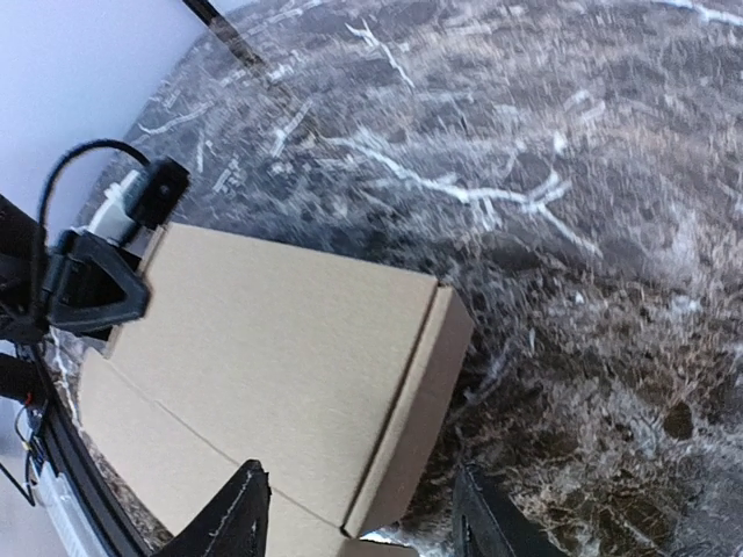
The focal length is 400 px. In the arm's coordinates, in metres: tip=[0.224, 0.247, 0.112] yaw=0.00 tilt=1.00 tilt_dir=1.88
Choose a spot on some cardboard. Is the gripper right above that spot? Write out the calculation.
Cardboard: pixel (308, 362)
Going straight down, the gripper lands at: (408, 477)
Gap right in the picture ≈ -0.032 m
Gap up in the picture ≈ 0.041 m
Picture right, in the arm's axes = (cos(yaw), sin(yaw)) = (cos(0.00), sin(0.00)) = (1.000, 0.000)
Picture up, in the arm's axes = (-sin(yaw), cos(yaw)) = (0.000, 1.000)
Move = gap right * picture right + gap up * picture up = -0.032 * (1.000, 0.000) + 0.041 * (0.000, 1.000) = (-0.032, 0.041) m
Target = tip + move = (0.224, 0.247) + (-0.032, 0.041) = (0.192, 0.288) m
Distance to move = sqrt((-0.032)^2 + 0.041^2) = 0.052 m
Lined up (within 0.02 m)? 0.052 >= 0.02, so no
